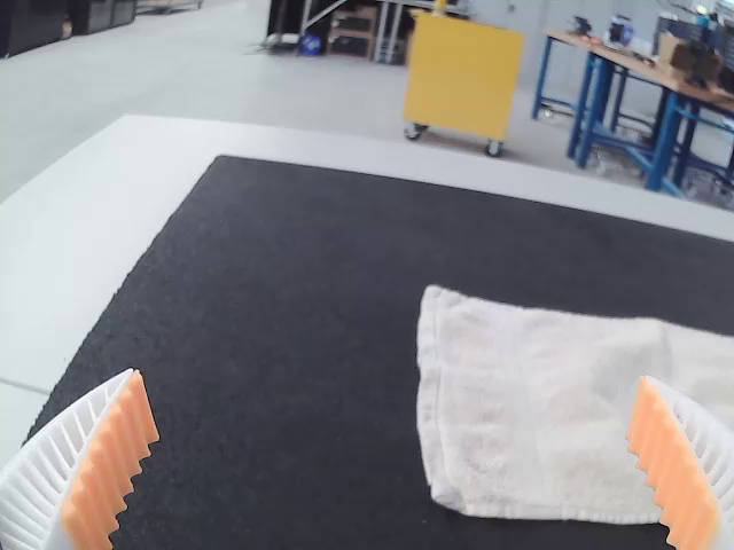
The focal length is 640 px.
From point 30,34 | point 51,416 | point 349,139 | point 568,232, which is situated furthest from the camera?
point 30,34

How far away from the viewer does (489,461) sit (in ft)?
1.291

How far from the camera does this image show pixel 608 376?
496mm

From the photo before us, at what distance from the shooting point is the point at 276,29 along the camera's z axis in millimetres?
6882

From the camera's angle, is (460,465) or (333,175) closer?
(460,465)

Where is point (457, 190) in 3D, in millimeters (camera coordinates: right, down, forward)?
(86, -134, 877)

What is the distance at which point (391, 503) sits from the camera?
35.1 centimetres

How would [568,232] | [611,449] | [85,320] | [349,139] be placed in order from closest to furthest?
[611,449]
[85,320]
[568,232]
[349,139]

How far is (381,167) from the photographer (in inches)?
36.35

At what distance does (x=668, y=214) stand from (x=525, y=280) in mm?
510

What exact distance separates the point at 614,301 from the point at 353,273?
279 mm

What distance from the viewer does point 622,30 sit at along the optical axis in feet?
16.211

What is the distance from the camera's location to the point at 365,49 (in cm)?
704.6

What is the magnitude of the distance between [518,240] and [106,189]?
513mm

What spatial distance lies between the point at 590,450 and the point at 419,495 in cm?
12.8

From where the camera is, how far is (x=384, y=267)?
623 mm

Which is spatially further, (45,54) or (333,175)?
(45,54)

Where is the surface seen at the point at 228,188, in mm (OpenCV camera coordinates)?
(-205, -120, 748)

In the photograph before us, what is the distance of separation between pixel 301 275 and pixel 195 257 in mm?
105

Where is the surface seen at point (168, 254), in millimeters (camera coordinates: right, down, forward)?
(-218, -30, 573)

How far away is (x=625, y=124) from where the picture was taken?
5967 mm

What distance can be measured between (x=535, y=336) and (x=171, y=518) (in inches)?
13.97
